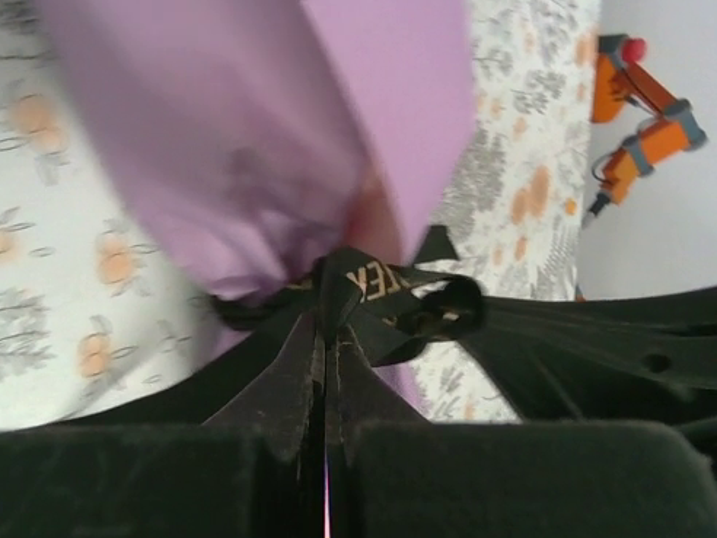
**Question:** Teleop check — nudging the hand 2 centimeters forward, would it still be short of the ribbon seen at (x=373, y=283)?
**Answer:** yes

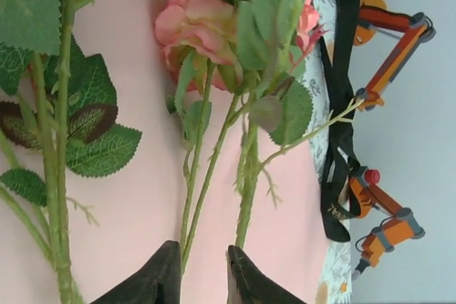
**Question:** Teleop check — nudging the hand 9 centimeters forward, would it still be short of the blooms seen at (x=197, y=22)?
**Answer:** yes

